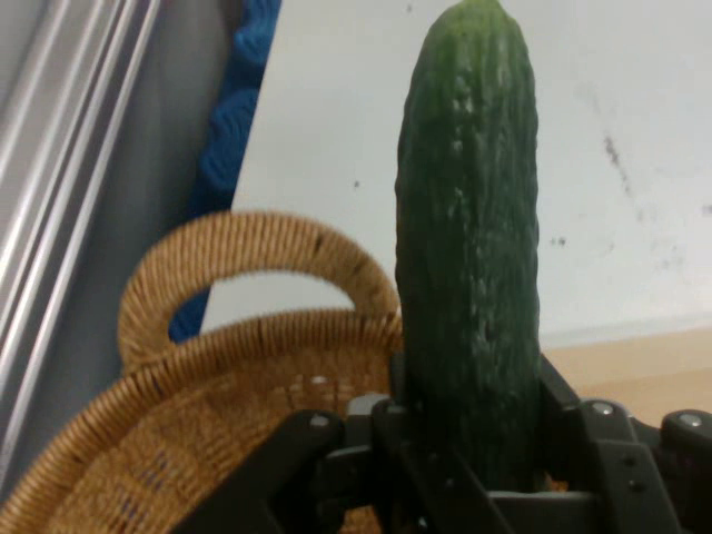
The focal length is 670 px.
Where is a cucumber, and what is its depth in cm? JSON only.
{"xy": [465, 184], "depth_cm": 13.5}
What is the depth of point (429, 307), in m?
0.142
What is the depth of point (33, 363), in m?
0.475
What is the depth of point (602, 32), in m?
0.430
